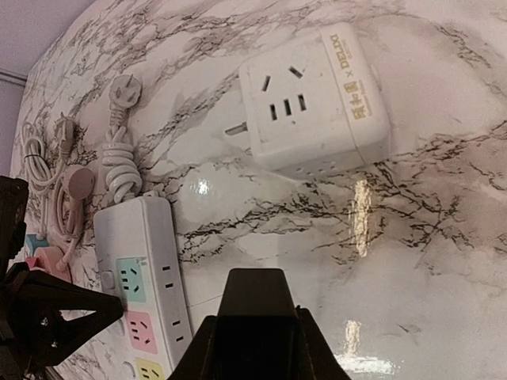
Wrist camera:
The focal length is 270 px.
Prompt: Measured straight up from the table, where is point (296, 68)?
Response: 5.8 cm

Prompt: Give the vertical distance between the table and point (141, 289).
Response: 3.1 cm

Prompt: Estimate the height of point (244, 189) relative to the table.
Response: 0.0 cm

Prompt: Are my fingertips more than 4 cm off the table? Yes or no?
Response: yes

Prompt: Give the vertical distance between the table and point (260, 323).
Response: 8.5 cm

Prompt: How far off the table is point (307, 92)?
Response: 5.8 cm

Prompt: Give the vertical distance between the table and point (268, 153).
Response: 5.7 cm

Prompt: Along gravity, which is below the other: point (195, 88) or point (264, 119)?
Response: point (195, 88)

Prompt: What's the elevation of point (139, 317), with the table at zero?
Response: 3.1 cm

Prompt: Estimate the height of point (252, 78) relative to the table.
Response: 5.8 cm

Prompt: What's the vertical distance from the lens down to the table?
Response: 15.4 cm

